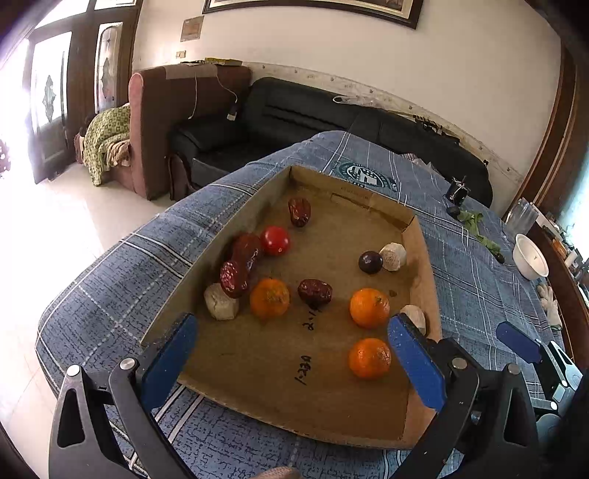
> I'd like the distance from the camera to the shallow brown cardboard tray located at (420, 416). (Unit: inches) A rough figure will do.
5 inches.
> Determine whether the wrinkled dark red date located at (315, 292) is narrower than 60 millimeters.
Yep.
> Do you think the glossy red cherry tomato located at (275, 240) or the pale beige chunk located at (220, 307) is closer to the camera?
The pale beige chunk.
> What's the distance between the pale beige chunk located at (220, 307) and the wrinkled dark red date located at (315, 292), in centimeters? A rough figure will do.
8 centimeters.
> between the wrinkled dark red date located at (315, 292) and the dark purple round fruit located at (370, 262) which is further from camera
The dark purple round fruit.
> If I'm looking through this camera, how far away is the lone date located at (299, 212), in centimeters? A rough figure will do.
25 centimeters.
